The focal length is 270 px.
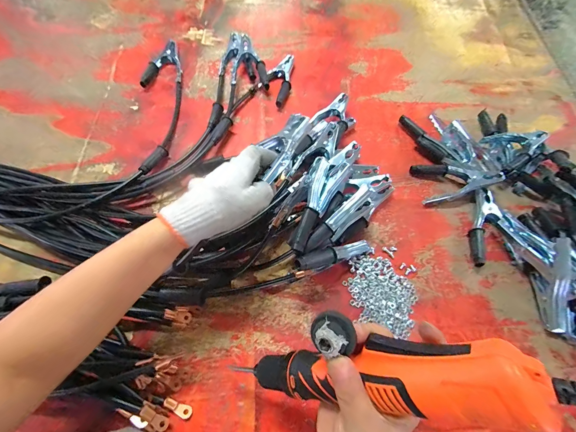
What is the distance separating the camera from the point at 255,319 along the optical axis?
39.3 cm

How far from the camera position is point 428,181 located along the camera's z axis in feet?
1.65

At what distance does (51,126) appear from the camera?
53.8 cm

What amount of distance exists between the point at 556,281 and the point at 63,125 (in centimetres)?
90.0

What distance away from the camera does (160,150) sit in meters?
0.50

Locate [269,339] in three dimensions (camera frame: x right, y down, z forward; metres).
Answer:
(-0.027, 0.178, 0.382)

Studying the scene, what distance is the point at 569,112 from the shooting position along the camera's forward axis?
0.60m

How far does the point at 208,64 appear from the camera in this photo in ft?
2.07

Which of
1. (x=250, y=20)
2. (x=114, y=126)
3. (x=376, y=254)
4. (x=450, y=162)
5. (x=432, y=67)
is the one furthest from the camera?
(x=250, y=20)

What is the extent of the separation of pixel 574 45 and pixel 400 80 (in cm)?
51.2

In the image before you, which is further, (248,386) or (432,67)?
(432,67)

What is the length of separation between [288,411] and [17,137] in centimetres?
71.2

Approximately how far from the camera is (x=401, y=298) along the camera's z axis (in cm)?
40.4

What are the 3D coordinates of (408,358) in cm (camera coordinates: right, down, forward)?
(8.0, 9.5, 17.7)

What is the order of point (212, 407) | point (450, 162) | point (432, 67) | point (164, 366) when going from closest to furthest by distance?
1. point (164, 366)
2. point (212, 407)
3. point (450, 162)
4. point (432, 67)

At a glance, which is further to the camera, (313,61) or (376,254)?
(313,61)

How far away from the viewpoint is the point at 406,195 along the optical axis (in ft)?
1.59

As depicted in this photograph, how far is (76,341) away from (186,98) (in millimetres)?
506

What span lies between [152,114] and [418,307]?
619mm

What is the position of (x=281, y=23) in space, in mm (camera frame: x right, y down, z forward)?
(-18, -516, 711)

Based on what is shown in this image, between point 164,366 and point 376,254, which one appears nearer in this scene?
point 164,366

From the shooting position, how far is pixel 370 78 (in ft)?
2.04

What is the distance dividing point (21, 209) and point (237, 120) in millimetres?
395
